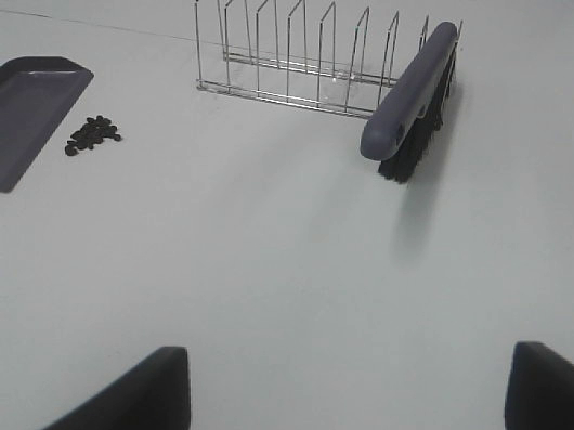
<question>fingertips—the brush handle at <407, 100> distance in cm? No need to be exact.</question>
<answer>Around 35 cm to the brush handle at <407, 100>.</answer>
